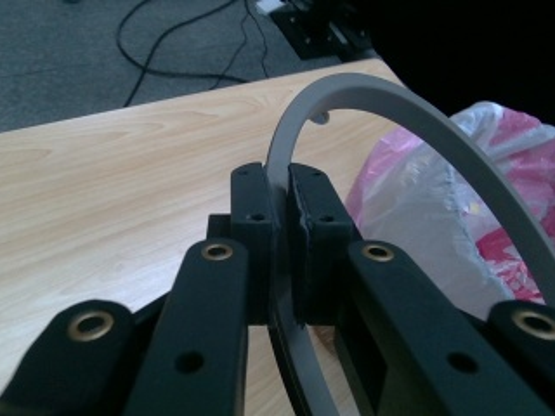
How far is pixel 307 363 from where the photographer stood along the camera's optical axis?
0.300 ft

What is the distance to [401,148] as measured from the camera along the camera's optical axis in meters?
0.321

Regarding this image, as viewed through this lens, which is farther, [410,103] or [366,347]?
[410,103]

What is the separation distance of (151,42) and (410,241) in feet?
4.793

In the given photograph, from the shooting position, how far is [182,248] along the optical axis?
433mm

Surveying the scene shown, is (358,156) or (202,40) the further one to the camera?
(202,40)

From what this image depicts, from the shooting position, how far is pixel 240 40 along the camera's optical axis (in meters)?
1.650

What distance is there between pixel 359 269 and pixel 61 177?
432 mm

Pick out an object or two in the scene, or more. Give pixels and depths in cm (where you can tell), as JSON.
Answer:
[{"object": "bag", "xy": [545, 208], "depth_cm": 37.0}, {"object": "grey ring", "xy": [406, 111]}]

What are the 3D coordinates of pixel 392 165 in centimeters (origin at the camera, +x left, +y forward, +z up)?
(-9.3, 31.3, 3.5)

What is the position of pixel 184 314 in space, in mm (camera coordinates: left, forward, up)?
(15, 60, -17)

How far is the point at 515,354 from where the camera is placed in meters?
0.060

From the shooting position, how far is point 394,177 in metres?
0.300

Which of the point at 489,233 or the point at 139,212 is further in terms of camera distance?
the point at 139,212

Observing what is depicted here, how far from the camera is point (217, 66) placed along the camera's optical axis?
151.8cm

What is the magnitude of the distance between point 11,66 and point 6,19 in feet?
0.711

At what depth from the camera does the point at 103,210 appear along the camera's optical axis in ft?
1.367

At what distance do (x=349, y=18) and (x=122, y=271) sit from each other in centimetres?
197.6
